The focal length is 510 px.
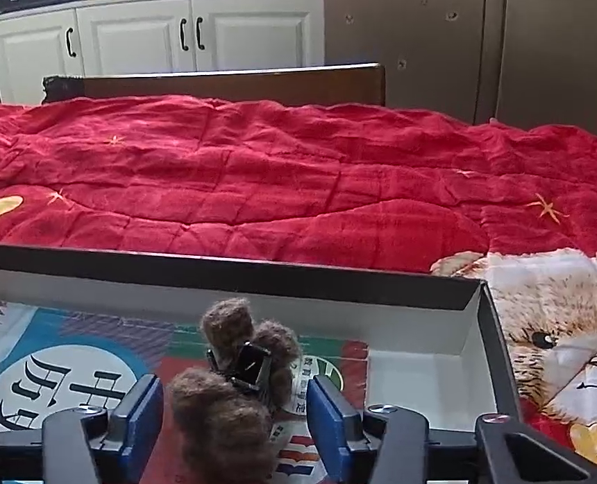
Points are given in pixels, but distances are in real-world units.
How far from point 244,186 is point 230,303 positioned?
191 mm

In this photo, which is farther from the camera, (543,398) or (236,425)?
(543,398)

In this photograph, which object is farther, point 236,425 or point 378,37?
point 378,37

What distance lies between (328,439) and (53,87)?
2.219 ft

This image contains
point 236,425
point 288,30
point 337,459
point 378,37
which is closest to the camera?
point 337,459

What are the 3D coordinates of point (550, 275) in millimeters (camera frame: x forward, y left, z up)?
(263, -140, -17)

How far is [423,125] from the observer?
45.1 centimetres

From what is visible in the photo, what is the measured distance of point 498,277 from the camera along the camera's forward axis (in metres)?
0.267

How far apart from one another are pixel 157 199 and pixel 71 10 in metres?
1.661

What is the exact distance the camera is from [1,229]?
0.312 m

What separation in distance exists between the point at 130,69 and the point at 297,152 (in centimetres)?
153.1

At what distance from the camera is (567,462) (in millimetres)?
72

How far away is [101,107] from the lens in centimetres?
49.6

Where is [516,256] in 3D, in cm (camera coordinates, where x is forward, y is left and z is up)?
(28.6, -12.9, -0.7)

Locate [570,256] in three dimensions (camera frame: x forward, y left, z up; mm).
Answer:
(274, -160, -7)

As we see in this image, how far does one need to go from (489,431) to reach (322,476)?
9.5 centimetres

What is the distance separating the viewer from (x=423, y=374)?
204mm

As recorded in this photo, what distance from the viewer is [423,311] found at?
8.30 inches

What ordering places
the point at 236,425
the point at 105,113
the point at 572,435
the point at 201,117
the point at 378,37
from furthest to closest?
the point at 378,37 > the point at 105,113 > the point at 201,117 > the point at 572,435 > the point at 236,425

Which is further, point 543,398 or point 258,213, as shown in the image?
point 258,213

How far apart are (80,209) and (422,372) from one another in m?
0.250

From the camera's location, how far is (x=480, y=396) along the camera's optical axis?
0.590ft

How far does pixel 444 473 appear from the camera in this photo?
0.290 feet
